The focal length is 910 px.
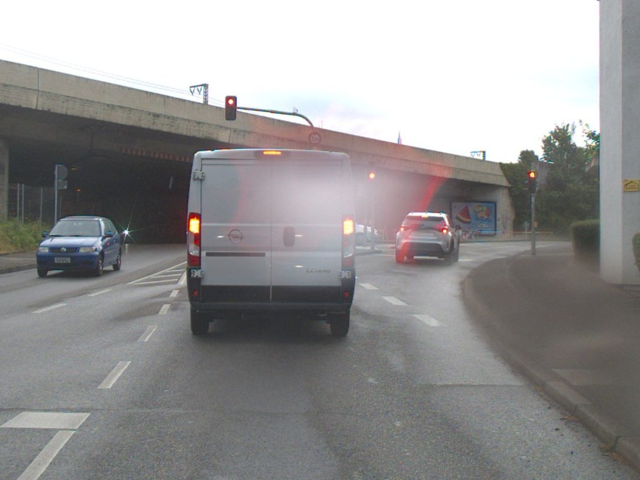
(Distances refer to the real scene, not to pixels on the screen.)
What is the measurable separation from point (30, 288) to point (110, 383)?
34.4 feet

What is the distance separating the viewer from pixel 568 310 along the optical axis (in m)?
13.4

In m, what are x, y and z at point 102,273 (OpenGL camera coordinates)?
(-5.40, -0.80, -22.35)

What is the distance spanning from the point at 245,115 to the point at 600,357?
42500 mm

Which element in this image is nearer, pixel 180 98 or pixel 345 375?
pixel 345 375

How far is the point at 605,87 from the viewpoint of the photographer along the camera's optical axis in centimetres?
1992

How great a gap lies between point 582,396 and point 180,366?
3.76 meters

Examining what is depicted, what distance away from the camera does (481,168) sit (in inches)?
2900

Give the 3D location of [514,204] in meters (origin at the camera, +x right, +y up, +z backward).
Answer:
(16.56, 2.90, -79.25)

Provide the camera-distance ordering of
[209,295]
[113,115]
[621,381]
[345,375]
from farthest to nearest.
[113,115] → [209,295] → [345,375] → [621,381]

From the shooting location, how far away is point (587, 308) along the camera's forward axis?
13.7m

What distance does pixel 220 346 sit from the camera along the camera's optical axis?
10284 millimetres

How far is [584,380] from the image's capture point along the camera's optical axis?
8.10 meters

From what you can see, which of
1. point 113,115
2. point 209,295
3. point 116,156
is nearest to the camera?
point 209,295

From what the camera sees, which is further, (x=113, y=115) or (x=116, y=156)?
(x=116, y=156)

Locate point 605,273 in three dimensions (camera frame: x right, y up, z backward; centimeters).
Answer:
(610, -67, -2002)

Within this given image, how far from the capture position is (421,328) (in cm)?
1222

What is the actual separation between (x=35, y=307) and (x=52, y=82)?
2779 cm

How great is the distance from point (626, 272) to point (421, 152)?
4917 cm

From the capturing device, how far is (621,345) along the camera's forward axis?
32.1ft

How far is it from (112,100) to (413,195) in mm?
39270

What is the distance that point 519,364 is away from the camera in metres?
9.31

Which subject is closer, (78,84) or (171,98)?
(78,84)
